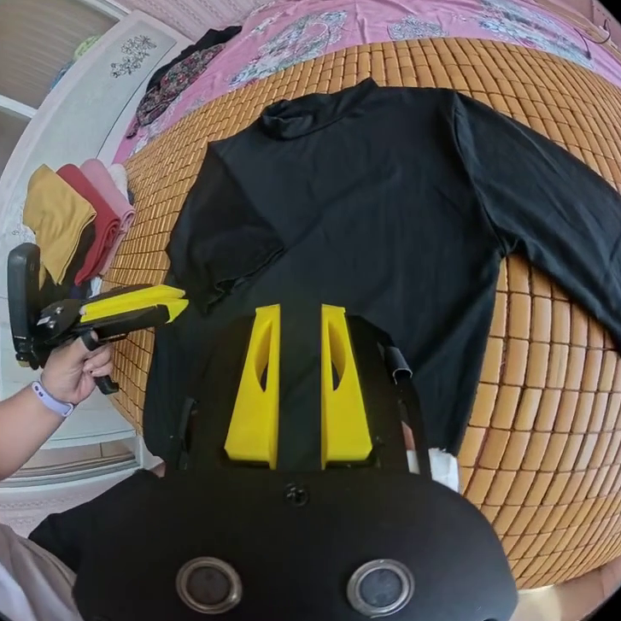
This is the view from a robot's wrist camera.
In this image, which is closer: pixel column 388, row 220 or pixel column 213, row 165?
Pixel column 388, row 220 is nearer.
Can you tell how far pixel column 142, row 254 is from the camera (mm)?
463 mm from the camera.
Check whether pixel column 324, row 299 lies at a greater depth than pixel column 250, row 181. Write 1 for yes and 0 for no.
0
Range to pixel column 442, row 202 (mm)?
214 mm or so.
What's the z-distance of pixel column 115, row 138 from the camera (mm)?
741 mm or so.
